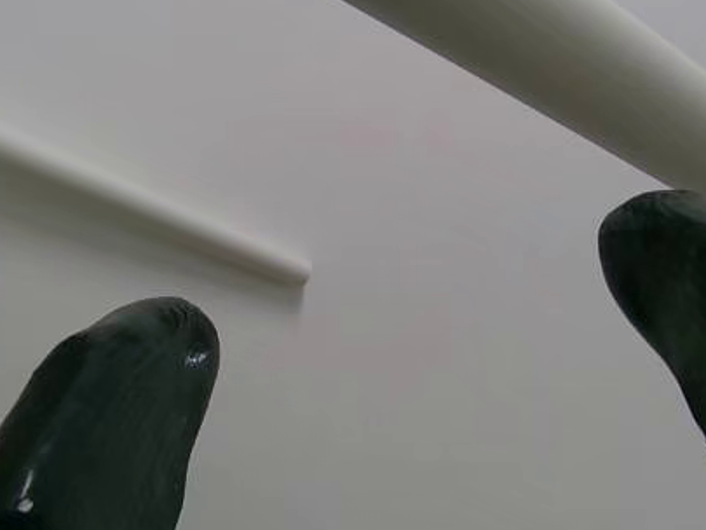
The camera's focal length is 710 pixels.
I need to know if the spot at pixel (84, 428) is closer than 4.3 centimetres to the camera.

No

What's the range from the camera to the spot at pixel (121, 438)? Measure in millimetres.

71

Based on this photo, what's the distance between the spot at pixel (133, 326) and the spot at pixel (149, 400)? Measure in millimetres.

9

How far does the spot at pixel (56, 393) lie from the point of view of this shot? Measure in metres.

0.068

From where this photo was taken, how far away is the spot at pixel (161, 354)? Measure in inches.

3.2

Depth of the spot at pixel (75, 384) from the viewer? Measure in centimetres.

7.0

